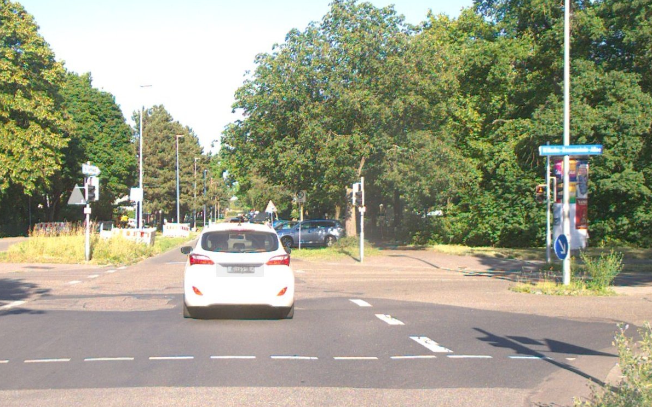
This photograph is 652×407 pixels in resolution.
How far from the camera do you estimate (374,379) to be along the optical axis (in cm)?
890

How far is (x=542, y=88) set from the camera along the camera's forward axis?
50.8 metres

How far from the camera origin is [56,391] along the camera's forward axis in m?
7.97

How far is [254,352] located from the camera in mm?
10427

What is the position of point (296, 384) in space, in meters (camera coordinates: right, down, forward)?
(-0.29, 1.68, 8.56)

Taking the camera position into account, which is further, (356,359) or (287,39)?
(287,39)

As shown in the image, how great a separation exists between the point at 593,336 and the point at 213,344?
17.9 ft

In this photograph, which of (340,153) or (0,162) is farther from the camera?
(0,162)

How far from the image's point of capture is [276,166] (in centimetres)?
4203

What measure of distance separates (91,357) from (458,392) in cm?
434

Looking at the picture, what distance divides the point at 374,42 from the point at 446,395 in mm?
32399

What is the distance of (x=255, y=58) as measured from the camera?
4103 cm

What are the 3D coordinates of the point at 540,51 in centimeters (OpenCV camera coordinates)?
(1092, -743, 4622)

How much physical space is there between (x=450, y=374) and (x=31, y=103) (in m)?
60.2

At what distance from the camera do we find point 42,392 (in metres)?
7.94

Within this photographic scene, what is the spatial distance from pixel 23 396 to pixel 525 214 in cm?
3893

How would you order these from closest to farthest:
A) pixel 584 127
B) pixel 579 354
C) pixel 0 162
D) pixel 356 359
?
pixel 356 359 → pixel 579 354 → pixel 584 127 → pixel 0 162

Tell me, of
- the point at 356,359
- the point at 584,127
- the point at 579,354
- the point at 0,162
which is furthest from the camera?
the point at 0,162

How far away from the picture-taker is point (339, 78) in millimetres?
40200

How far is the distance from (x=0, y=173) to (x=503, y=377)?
187 feet

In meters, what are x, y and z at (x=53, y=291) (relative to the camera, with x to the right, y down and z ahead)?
(-6.16, 1.91, 19.63)

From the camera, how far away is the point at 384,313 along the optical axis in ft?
49.9
